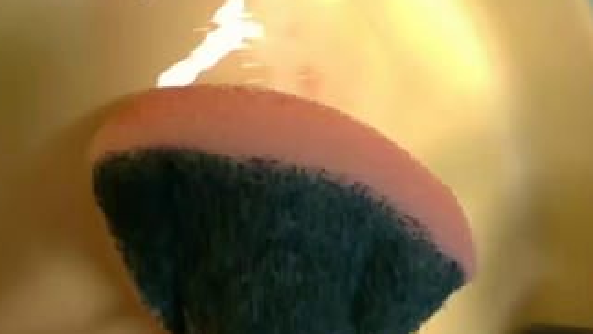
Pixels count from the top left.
Which lies at the greater depth: point (x=70, y=28) or point (x=228, y=278)?
Answer:
point (x=70, y=28)
Point (x=158, y=17) or point (x=259, y=171): which one is nearer the camera?
Answer:
point (x=259, y=171)
Can you tell me which is farther away, point (x=221, y=48) or point (x=377, y=322)?
Answer:
point (x=221, y=48)
